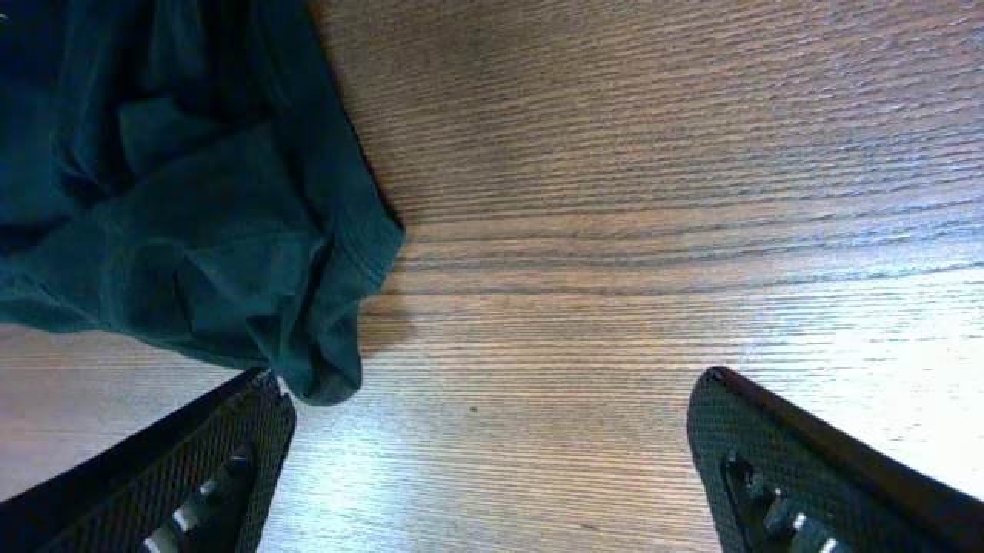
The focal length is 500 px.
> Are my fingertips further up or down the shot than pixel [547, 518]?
In the shot, the fingertips appear further up.
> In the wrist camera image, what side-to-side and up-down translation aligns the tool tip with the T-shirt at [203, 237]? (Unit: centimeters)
9.9 centimetres to the left and 1.2 centimetres up, then it's aligned.
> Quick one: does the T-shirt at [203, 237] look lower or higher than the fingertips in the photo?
In the photo, the T-shirt at [203, 237] appears higher than the fingertips.
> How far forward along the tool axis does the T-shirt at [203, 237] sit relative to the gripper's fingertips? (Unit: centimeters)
I'd say 8.9 centimetres.
